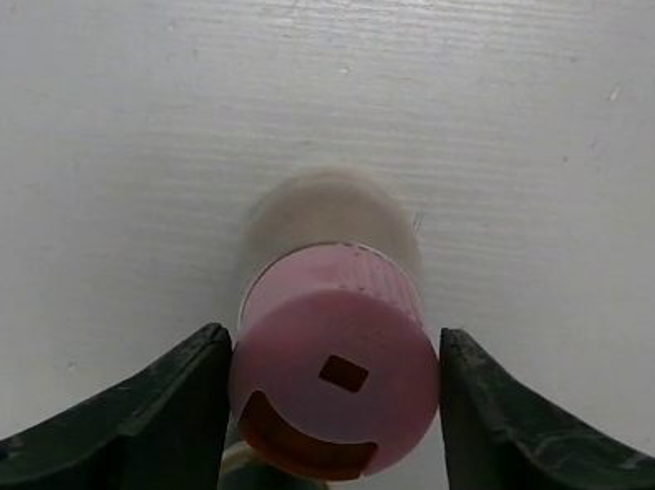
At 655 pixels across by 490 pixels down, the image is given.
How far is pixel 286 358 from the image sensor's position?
13.7cm

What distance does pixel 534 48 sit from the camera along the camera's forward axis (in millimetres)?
223

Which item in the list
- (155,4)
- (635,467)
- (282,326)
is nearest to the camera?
(635,467)

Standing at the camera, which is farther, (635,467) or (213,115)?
(213,115)

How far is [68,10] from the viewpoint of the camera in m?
0.220

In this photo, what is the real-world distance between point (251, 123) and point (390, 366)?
121 mm

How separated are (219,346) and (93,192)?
0.127 meters

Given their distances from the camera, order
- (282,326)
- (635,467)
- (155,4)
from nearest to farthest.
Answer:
1. (635,467)
2. (282,326)
3. (155,4)

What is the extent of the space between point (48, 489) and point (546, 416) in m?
0.064

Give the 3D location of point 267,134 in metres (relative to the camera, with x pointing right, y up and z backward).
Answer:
(-0.021, 0.038, -0.231)

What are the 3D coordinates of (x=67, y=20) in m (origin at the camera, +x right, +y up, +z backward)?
(-0.086, 0.074, -0.221)

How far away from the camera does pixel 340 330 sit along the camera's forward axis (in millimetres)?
136

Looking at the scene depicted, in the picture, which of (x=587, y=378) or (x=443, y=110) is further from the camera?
(x=587, y=378)

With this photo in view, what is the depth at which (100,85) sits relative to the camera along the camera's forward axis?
0.743ft

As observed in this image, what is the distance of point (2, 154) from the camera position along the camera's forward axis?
0.762 ft

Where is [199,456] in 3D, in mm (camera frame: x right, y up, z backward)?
(-22, -37, -114)

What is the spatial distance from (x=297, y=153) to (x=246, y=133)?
1.9 cm

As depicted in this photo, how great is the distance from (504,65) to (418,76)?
3.0 centimetres

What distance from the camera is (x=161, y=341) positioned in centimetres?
25.0

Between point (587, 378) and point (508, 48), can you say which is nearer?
point (508, 48)

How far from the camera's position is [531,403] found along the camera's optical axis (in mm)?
94

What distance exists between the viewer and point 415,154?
23.2 centimetres

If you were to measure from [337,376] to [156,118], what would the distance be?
0.131 m
